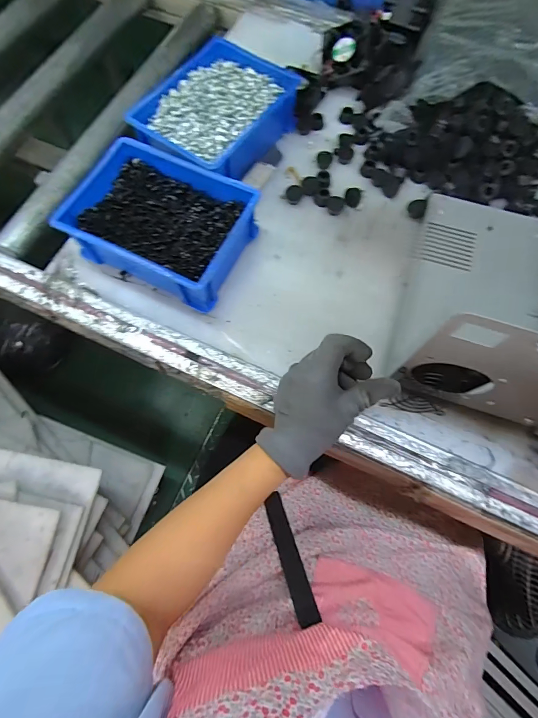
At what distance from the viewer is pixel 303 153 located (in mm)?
507

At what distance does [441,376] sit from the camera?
0.349m

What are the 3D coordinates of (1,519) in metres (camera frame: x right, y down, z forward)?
(-0.518, 0.311, 0.692)

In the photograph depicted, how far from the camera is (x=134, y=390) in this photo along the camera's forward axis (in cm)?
150.4

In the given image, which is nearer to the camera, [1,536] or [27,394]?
[1,536]

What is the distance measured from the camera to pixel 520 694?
0.563 metres

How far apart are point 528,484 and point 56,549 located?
2.647 feet

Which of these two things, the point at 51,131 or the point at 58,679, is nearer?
the point at 58,679

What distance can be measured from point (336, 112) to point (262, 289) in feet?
1.008

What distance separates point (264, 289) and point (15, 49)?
0.693 meters

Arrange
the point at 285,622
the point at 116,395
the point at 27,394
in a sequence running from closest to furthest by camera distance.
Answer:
the point at 285,622 < the point at 27,394 < the point at 116,395

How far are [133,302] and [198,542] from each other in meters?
0.278

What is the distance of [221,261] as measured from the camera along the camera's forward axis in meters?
0.388

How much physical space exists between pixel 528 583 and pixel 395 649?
47.8cm

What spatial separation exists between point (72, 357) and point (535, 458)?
4.323 ft

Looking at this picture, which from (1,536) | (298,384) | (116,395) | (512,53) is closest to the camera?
(298,384)

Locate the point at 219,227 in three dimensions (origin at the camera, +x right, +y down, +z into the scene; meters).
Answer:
(-0.057, -0.152, 0.415)

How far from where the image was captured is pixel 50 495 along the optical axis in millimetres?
744

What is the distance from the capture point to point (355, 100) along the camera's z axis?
52.4 cm

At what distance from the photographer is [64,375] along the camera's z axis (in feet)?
4.140

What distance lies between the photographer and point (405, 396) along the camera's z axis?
370 mm

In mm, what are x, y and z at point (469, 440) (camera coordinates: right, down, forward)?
(212, 86, 379)

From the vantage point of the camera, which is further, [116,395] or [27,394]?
[116,395]
